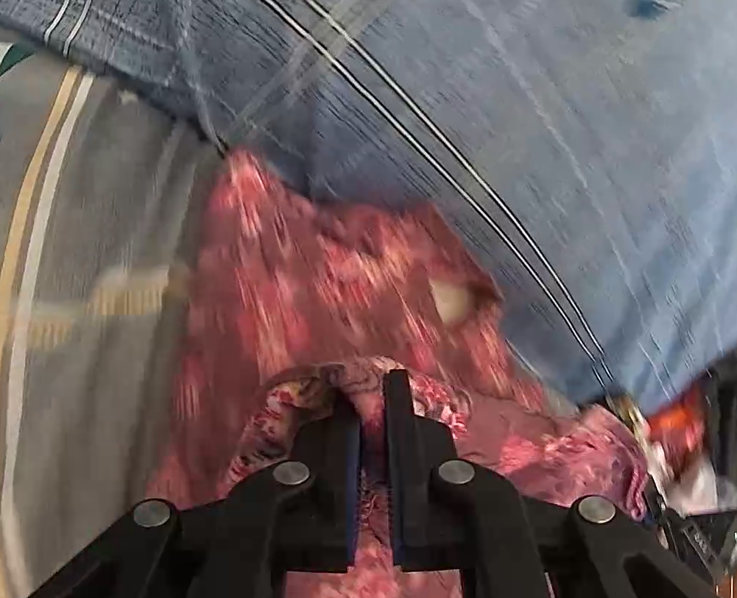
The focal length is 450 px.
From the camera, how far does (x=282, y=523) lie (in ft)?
0.228

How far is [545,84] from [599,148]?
0.268 feet

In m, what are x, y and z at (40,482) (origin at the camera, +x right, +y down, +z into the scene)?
(-0.114, 0.066, 0.119)

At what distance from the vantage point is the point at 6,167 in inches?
5.88

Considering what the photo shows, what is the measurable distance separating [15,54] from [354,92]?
197 mm

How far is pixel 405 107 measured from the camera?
0.248 m

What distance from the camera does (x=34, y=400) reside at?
0.131 meters

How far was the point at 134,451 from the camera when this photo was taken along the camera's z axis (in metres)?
0.150

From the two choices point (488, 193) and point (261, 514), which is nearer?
point (261, 514)

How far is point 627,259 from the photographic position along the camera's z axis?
0.401m

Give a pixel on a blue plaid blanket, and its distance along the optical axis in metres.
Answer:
(393, 5), 0.198 metres

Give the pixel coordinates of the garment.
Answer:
(319,286)

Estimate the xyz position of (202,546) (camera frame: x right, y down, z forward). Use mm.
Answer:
(-27, 42, 64)

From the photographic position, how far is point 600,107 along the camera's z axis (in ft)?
0.902

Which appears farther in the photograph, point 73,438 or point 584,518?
point 73,438

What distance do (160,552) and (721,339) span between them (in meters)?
0.890

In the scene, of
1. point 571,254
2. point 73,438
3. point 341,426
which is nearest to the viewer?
point 341,426

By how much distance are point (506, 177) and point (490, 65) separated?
8.9 centimetres

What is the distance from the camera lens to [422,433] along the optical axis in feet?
0.303
